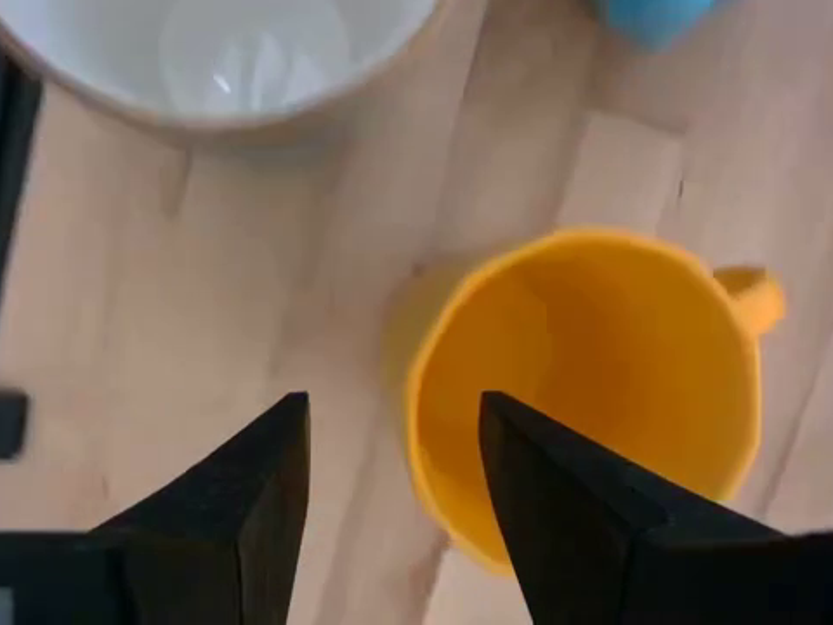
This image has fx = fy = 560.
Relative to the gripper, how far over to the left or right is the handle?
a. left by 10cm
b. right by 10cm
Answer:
b.
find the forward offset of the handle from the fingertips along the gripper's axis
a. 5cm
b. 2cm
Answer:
a.
